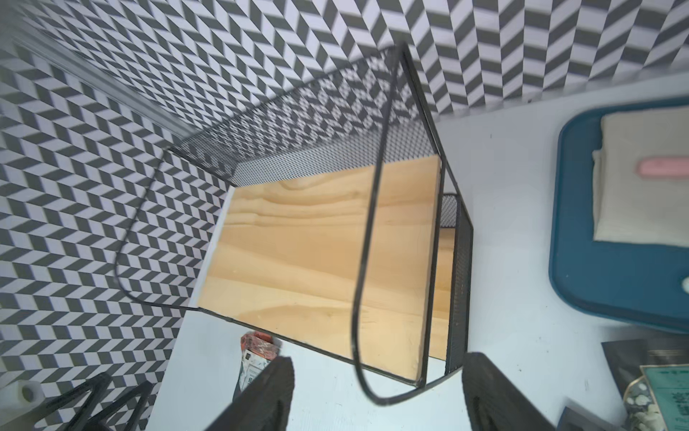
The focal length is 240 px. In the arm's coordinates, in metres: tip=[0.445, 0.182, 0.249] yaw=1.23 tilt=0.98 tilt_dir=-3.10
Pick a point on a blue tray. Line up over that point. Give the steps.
Blue tray: pixel (620, 282)
Where the gripper would land: (415, 353)
Gap right in the picture: about 0.162 m
Gap up in the picture: about 0.057 m
Picture right, in the arm's axes = (cos(yaw), sin(yaw)) = (cos(1.23), sin(1.23)) = (0.334, 0.942)
Picture up, in the arm's axes = (-sin(yaw), cos(yaw)) = (-0.942, 0.334)
Move = gap right * picture right + gap up * picture up = 0.162 * (0.334, 0.942) + 0.057 * (-0.942, 0.334) = (0.000, 0.172) m
Target = tip + move = (0.445, 0.182) + (0.000, 0.172) = (0.445, 0.354) m
Distance to move = sqrt(0.000^2 + 0.172^2) = 0.172 m
Already lined up (within 0.02 m)? 0.172 >= 0.02, so no
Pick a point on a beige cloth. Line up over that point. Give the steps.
Beige cloth: pixel (640, 208)
Where the gripper would land: (415, 353)
Gap right in the picture: about 0.195 m
Gap up in the picture: about 0.123 m
Picture right, in the arm's axes = (cos(yaw), sin(yaw)) = (cos(1.23), sin(1.23)) = (0.334, 0.942)
Picture up, in the arm's axes = (-sin(yaw), cos(yaw)) = (-0.942, 0.334)
Move = gap right * picture right + gap up * picture up = 0.195 * (0.334, 0.942) + 0.123 * (-0.942, 0.334) = (-0.051, 0.225) m
Target = tip + move = (0.445, 0.182) + (-0.051, 0.225) = (0.394, 0.407) m
Distance to move = sqrt((-0.051)^2 + 0.225^2) = 0.231 m
Already lined up (within 0.02 m)? 0.231 >= 0.02, so no
